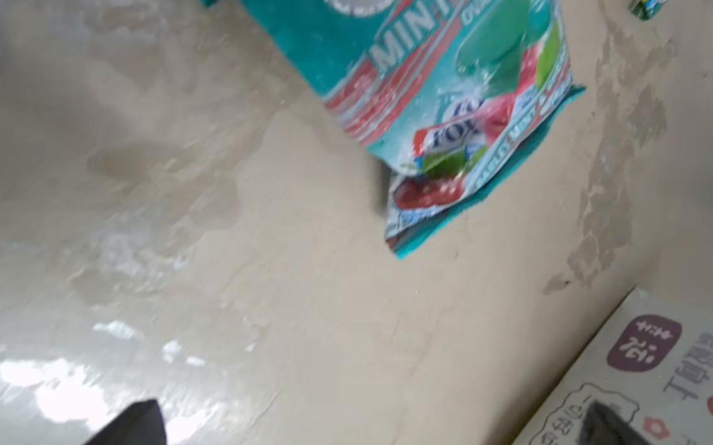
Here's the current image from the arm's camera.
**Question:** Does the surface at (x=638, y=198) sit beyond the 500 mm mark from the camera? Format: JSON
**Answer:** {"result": false}

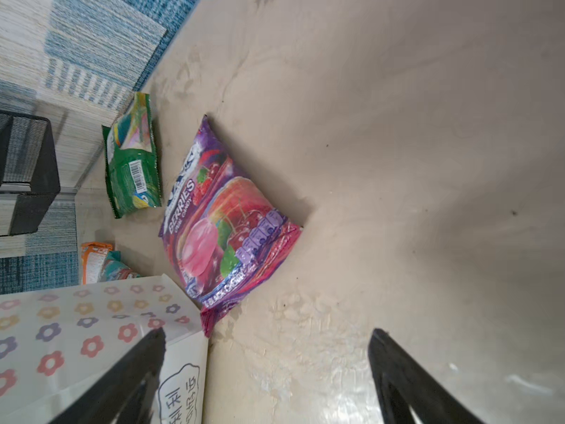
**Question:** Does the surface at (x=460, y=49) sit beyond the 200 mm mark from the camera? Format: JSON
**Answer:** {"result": false}

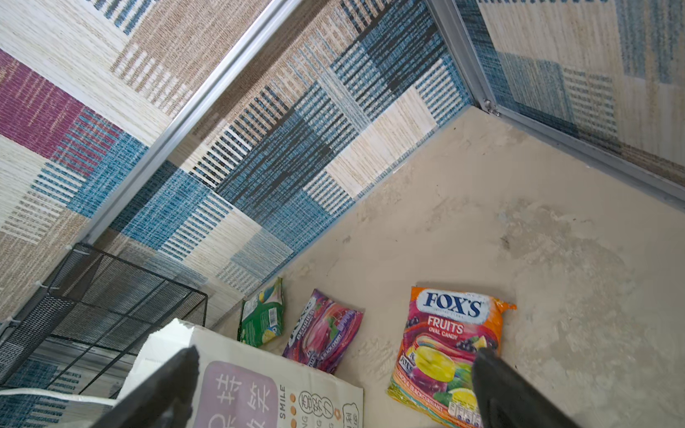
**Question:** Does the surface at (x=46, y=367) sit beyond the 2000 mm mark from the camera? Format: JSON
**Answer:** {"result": false}

